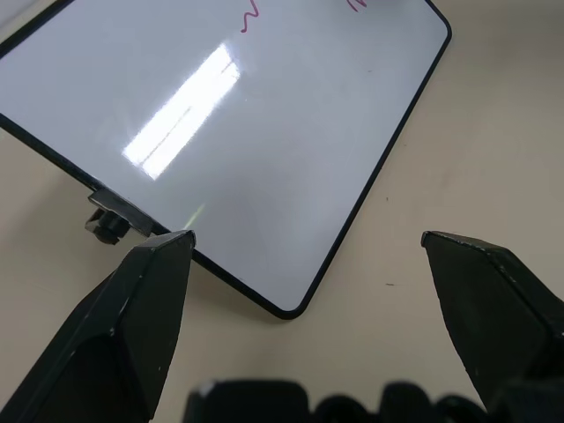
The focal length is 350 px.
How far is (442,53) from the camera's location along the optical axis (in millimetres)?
282

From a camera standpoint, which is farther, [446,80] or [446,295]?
[446,80]

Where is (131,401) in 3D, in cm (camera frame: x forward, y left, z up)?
(6.5, 2.8, -3.5)

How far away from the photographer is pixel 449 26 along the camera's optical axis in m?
0.29

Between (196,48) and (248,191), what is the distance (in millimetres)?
84

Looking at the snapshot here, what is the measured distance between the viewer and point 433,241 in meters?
0.10

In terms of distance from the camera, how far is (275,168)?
20.5 cm

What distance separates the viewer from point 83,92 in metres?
0.16

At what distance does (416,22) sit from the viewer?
27.3 centimetres

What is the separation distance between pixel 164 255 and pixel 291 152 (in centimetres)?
14.3

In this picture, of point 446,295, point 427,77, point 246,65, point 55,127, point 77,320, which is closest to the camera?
point 77,320

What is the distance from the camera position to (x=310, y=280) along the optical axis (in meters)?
0.20

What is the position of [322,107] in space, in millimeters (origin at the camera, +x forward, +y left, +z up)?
(223, -25, 68)

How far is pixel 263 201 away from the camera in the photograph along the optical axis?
0.20 meters

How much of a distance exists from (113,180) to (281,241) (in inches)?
3.68

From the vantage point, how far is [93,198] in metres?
0.16

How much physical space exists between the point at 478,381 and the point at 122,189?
16.0cm

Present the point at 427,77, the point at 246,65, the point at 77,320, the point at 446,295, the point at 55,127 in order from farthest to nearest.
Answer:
1. the point at 427,77
2. the point at 246,65
3. the point at 55,127
4. the point at 446,295
5. the point at 77,320

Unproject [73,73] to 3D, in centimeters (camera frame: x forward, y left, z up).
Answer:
(16.2, 9.8, 6.6)

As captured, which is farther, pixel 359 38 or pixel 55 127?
pixel 359 38

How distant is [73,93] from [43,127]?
0.02 metres

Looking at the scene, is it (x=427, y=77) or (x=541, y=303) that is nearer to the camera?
(x=541, y=303)

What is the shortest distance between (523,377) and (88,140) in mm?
180
